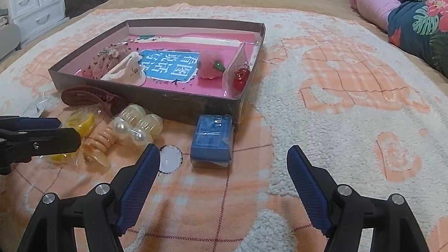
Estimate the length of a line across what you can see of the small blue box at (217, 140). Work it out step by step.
Real size ≈ 3.1 cm
Opposite edges: (192, 140), (232, 141)
Apparent size = √((232 − 192)² + (141 − 140)²) = 40 px
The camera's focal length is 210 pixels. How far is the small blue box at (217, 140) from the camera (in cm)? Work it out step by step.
Distance from the camera = focal length × real size / apparent size = 210 × 3.1 / 40 = 16.3 cm
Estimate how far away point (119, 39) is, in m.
0.392
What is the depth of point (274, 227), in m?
0.111
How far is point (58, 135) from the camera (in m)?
0.109
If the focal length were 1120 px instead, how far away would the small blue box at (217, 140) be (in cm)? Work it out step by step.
Distance from the camera = focal length × real size / apparent size = 1120 × 3.1 / 40 = 86.8 cm
